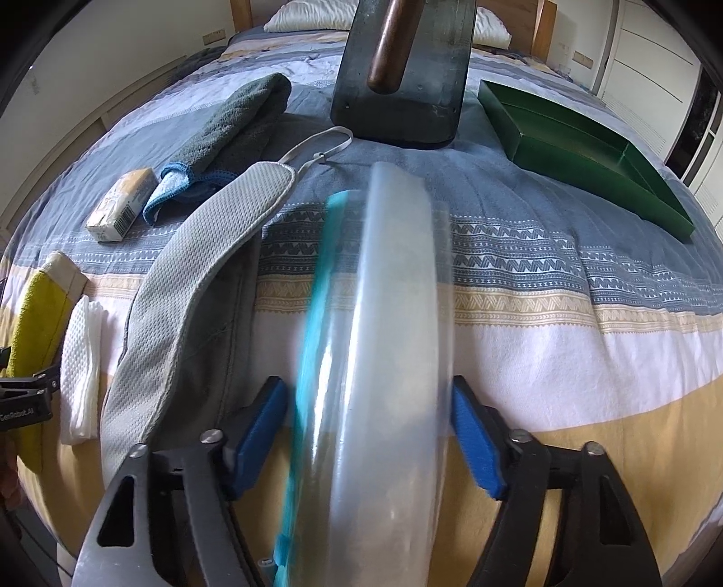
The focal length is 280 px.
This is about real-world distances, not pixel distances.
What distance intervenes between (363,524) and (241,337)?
0.314 feet

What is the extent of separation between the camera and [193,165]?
0.510 ft

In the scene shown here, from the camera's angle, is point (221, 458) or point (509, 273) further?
point (509, 273)

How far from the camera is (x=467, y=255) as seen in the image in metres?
0.141

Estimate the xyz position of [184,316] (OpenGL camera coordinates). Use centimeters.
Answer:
(-8.0, -0.2, -10.7)

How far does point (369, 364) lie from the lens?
9.6 cm

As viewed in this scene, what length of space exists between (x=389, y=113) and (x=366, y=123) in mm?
20

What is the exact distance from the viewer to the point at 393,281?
10.9 centimetres

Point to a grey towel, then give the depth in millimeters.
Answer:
[244, 113], 182 millimeters

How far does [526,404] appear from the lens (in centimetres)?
10.8

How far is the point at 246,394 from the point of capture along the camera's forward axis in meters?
0.118

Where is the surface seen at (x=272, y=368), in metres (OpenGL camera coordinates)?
(-0.042, -0.025, -0.122)

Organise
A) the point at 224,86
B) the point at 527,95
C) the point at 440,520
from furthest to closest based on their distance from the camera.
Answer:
the point at 224,86 → the point at 527,95 → the point at 440,520

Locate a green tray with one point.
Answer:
(587, 149)

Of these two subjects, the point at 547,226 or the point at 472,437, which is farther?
the point at 547,226

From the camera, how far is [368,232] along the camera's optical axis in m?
0.117

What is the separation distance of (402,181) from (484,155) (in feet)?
0.345

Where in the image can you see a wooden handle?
[389, 60]

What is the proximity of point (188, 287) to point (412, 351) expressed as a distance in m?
0.102

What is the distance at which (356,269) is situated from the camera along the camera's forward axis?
11.1 centimetres

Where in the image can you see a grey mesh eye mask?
[190, 271]
